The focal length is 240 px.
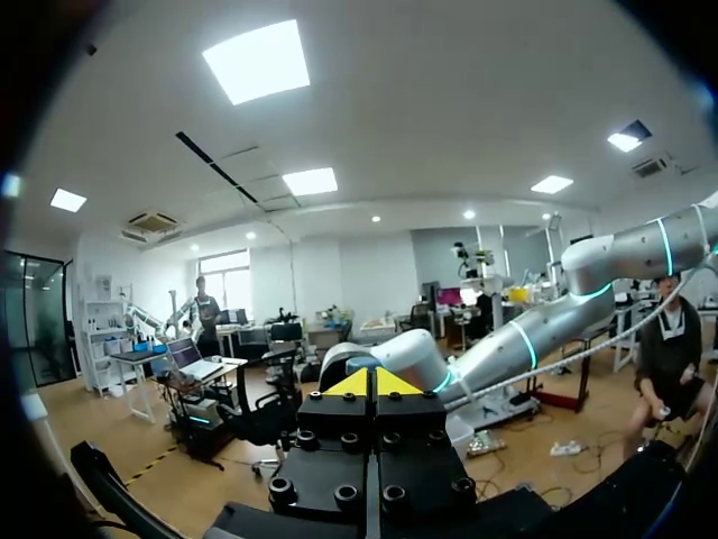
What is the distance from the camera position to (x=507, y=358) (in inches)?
13.13

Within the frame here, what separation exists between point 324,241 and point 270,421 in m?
4.155

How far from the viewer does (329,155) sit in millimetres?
2188

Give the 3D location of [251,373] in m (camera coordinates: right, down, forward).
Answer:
(-2.012, 1.565, 3.478)

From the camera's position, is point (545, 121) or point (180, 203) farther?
point (180, 203)

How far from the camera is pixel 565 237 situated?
4694mm

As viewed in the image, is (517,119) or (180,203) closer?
(517,119)

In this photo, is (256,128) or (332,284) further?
(332,284)

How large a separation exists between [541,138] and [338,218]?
328.2cm

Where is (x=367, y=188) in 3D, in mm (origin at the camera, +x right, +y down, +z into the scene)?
(-41, -1285, 3120)

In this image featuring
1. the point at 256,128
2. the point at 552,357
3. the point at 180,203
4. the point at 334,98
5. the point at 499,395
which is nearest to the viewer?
the point at 334,98

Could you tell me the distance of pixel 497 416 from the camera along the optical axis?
153.3 centimetres

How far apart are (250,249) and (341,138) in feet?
12.657

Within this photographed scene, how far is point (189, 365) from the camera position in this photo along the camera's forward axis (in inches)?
54.11

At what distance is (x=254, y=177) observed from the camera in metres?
2.287

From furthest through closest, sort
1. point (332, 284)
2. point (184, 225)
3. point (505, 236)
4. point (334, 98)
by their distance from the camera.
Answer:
point (505, 236)
point (332, 284)
point (184, 225)
point (334, 98)

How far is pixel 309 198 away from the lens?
3169 millimetres

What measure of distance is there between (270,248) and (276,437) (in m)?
4.447

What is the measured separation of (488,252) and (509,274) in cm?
406.8

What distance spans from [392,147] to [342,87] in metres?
0.997

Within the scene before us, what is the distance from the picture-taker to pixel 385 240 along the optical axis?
5.094 m

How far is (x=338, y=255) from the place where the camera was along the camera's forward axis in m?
4.910

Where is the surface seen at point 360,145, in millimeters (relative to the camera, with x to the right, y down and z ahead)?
(-95, -1335, 2073)
